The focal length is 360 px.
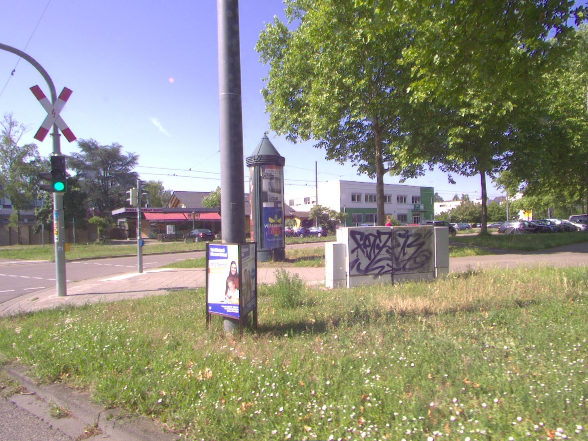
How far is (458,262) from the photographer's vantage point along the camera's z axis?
13464 mm

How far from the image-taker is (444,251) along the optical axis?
8.86 metres

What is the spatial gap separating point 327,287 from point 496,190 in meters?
31.5

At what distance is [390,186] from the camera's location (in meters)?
73.8

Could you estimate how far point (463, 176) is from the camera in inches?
791

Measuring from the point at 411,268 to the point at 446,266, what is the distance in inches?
38.5

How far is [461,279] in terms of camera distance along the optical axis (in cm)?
842

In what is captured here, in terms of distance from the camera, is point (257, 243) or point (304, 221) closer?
point (257, 243)

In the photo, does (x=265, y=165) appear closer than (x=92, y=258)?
Yes

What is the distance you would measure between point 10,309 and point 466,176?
66.2 ft

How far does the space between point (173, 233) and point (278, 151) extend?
3217 centimetres

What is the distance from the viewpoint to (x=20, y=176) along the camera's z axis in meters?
40.8

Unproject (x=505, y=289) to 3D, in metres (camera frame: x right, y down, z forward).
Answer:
(4.15, 1.30, 6.81)

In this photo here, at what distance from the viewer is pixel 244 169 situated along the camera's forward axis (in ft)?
15.6

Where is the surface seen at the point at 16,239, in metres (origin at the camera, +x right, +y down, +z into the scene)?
(-32.59, 2.12, 44.44)

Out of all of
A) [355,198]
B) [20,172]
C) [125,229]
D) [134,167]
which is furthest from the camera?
[134,167]

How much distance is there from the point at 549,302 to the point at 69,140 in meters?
10.4

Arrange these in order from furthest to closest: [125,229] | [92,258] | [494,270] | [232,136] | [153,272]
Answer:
[125,229]
[92,258]
[153,272]
[494,270]
[232,136]

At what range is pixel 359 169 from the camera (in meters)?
24.7

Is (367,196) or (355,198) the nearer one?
(355,198)

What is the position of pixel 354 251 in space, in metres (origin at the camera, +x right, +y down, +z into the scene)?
(1.41, 0.69, 8.35)

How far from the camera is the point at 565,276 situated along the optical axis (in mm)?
7974

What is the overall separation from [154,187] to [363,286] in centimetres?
8072
